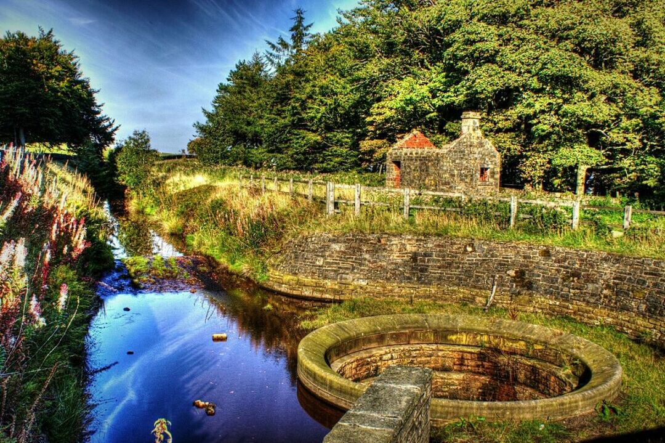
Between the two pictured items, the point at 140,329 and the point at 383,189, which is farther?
the point at 383,189

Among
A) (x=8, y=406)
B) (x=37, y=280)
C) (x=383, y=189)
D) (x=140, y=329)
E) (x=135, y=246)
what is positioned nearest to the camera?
(x=8, y=406)

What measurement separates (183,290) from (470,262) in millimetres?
8250

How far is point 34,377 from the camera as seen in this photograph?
518 cm

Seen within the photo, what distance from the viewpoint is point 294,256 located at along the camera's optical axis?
586 inches

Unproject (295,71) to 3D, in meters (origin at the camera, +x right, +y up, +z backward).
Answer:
(-2.79, 11.40, -37.19)

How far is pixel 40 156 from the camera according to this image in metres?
27.3

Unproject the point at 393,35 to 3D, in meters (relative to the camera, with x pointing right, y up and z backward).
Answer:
(3.43, 10.51, -27.59)

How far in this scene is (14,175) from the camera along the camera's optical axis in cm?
826

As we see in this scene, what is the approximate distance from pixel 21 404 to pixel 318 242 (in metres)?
10.4

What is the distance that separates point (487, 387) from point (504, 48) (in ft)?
58.1

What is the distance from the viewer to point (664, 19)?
23.0 metres

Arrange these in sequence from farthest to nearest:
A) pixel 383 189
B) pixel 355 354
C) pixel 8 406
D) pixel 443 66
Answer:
pixel 443 66
pixel 383 189
pixel 355 354
pixel 8 406

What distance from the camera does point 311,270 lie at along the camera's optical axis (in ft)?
47.0

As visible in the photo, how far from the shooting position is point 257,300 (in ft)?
45.4

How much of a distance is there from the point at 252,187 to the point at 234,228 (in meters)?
5.61

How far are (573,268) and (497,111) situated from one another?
1492cm

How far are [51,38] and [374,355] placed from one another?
51.5 metres

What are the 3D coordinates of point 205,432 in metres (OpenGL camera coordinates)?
(-1.79, -2.97, -6.88)

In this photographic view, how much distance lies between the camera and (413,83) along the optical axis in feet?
86.7

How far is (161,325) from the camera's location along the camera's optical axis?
36.6 feet

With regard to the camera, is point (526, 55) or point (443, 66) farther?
point (443, 66)
